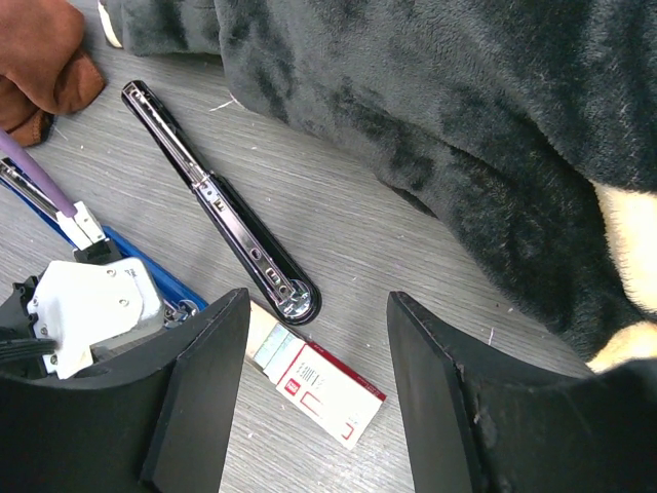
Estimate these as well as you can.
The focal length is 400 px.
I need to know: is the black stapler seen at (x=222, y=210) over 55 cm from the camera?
no
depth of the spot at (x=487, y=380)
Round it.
approx. 7 cm
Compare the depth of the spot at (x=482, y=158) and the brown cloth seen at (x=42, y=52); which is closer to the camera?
the spot at (x=482, y=158)
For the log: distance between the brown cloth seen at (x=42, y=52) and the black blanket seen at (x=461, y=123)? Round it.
approx. 41 cm
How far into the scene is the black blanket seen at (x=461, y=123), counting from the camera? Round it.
approx. 17 cm
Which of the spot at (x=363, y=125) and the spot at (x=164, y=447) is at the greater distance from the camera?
the spot at (x=363, y=125)
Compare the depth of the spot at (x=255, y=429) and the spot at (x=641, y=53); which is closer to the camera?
the spot at (x=641, y=53)
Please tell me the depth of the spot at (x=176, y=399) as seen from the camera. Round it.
approx. 8 cm
